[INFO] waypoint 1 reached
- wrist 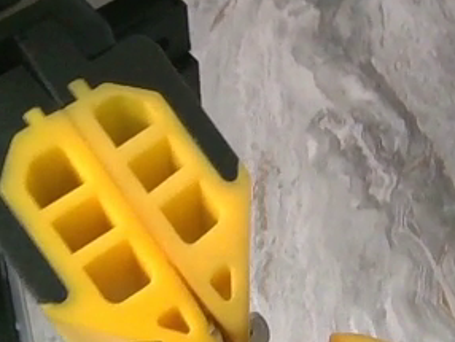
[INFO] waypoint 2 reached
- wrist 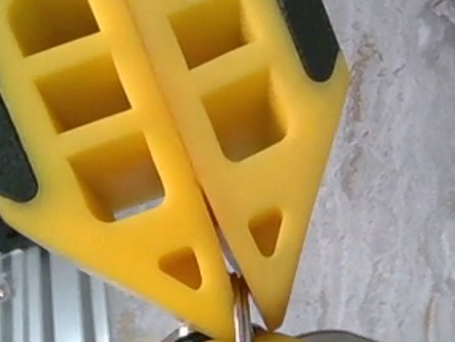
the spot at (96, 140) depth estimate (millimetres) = 81
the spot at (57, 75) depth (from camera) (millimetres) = 81
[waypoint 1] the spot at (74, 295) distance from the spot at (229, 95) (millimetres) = 436
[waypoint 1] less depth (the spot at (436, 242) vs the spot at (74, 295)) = spot at (74, 295)
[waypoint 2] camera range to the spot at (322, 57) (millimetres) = 86
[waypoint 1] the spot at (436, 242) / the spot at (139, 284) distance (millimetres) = 305
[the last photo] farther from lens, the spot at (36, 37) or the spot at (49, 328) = spot at (49, 328)
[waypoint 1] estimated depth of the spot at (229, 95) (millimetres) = 546
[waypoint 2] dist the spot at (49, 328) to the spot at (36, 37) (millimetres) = 357
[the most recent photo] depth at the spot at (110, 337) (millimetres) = 390
